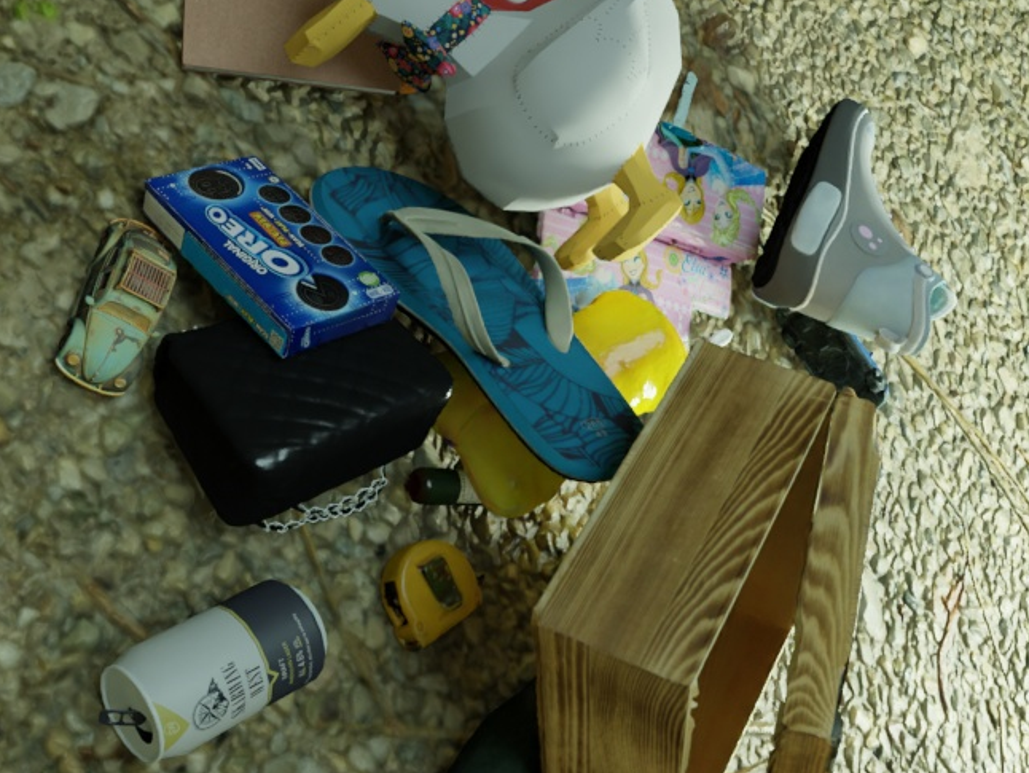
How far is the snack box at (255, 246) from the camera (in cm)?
87.4
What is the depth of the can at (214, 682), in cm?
81.0
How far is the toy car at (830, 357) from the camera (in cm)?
122.6
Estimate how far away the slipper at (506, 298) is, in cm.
92.0
